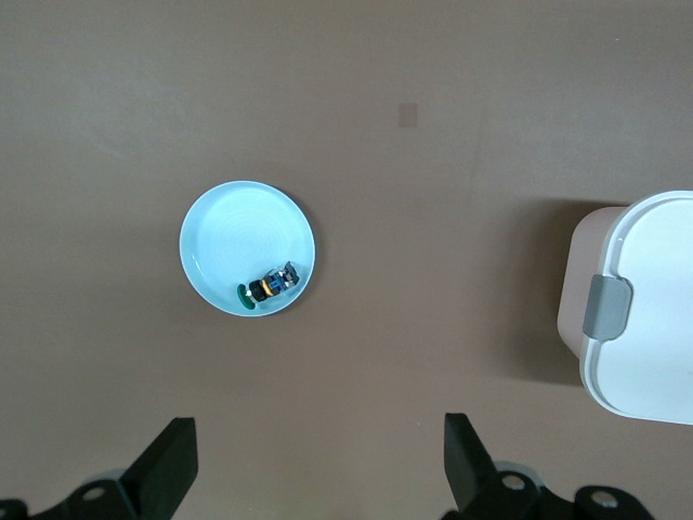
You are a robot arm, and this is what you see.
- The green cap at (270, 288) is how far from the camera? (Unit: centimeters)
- about 55.0 centimeters
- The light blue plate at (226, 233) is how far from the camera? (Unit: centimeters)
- about 57.6 centimeters
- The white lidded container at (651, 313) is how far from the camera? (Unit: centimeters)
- about 41.6 centimeters
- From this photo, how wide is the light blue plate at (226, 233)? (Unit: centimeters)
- about 18.7 centimeters
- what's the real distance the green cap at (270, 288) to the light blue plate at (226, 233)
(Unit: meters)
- about 0.102 meters
